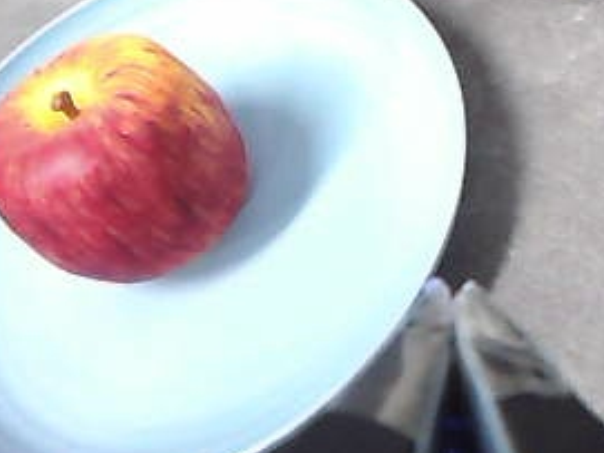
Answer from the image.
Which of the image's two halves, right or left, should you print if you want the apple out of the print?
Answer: right
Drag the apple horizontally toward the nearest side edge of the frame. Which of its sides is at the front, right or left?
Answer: left
